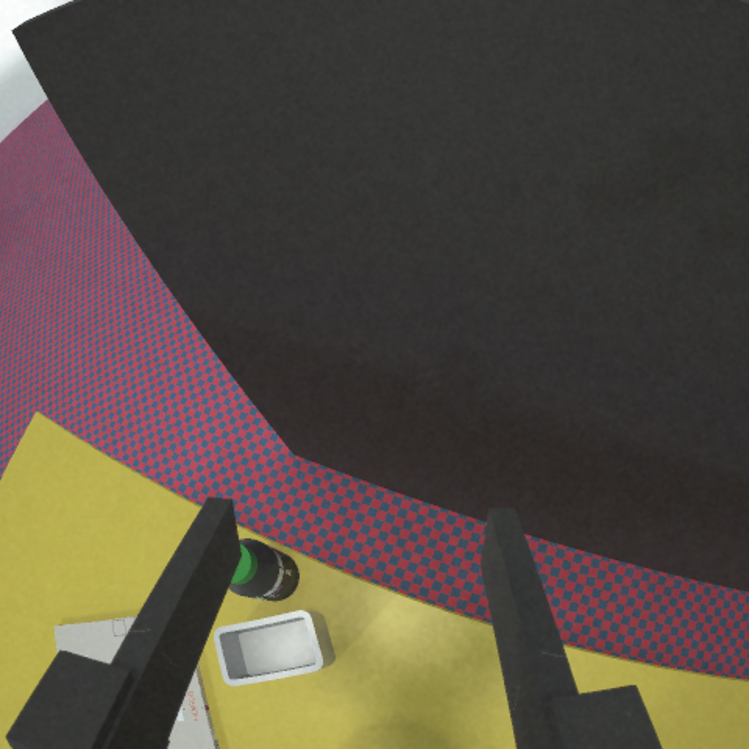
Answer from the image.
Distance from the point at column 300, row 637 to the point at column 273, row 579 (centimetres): 7.7 cm
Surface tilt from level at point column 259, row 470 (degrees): 0°
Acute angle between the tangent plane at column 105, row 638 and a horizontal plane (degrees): 0°
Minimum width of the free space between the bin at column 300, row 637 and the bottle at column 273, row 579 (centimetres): 1.7 cm
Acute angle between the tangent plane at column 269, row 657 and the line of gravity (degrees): 90°
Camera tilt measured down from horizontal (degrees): 60°
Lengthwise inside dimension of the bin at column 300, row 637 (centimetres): 7.5 cm
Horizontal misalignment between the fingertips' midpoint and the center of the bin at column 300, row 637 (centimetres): 12.3 cm
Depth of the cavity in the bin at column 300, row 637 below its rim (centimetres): 4.2 cm
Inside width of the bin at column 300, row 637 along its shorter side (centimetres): 4.0 cm
